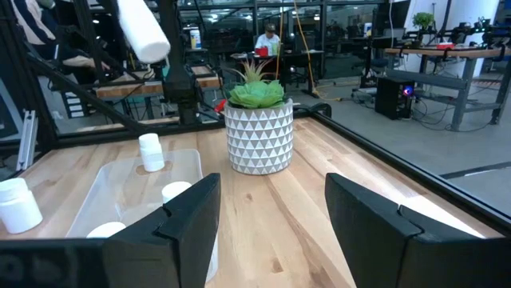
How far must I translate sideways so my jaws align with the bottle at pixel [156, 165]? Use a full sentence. The arm's lateral step to align the jaws with the bottle at pixel [156, 165] is 7.0 inches left.
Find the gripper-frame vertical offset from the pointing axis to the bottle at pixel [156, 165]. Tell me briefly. Move the gripper 5.4 inches down.
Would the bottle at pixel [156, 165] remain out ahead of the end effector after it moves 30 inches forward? nope
